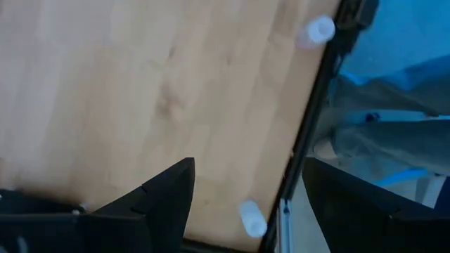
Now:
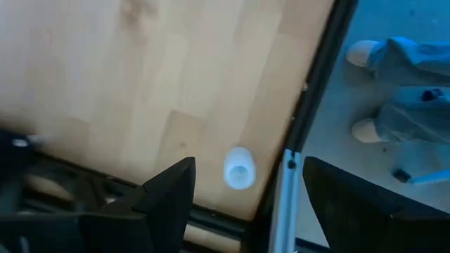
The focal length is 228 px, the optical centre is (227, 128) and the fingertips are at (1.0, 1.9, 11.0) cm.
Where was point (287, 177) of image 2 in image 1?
[284, 221]
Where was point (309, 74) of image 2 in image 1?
[295, 144]
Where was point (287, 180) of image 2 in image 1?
[285, 224]
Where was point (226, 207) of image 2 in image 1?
[239, 244]
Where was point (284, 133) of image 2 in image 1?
[279, 188]
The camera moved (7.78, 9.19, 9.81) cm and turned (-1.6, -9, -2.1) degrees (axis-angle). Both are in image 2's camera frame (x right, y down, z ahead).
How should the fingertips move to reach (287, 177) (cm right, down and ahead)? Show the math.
Same point in image 1: (284, 221)
Lens distortion: small
Without the rotation = (284, 221) rotated by (1.6, 9, 2.1) degrees = (319, 221)
Disparity in y = 221 - 177 = 44 px
Pixels from centre = 221 - 128 = 93 px
Depth = (focal length * move down - pixels from centre * move ahead) / disparity = (228 * 9.19 - 93 * 9.81) / 44 = (2095.32 - 912.33) / 44 = 1182.99 / 44 = 26.9 cm
Right of the camera = (x - centre x) * depth / focal length = (287 - 227) * 26.9 / 228 = 7.1 cm
Down from the camera = (y - centre y) * depth / focal length = (177 - 128) * 26.9 / 228 = 5.8 cm
From the fingertips = (right, down, depth) - fingertips = (7.1, 5.8, 26.9) - (1.0, 1.9, 11.0) = (6.1, 3.9, 15.9) cm
Between the fingers? no
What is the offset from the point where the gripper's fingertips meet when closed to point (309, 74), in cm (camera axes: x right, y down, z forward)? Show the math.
Same point in image 1: (295, 144)
Lens distortion: small
Without the rotation = (295, 144) rotated by (1.6, 9, 2.1) degrees = (336, 142)
Disparity in y = 142 - 74 = 68 px
Pixels from centre = 142 - 128 = 14 px
Depth = (focal length * move down - pixels from centre * move ahead) / disparity = (228 * 9.19 - 14 * 9.81) / 68 = (2095.32 - 137.34) / 68 = 1957.98 / 68 = 28.8 cm
Right of the camera ≈ 10.5 cm
Down from the camera ≈ -6.9 cm
From the fingertips = (right, down, depth) - fingertips = (10.5, -6.9, 28.8) - (1.0, 1.9, 11.0) = (9.5, -8.8, 17.8) cm
Between the fingers? no
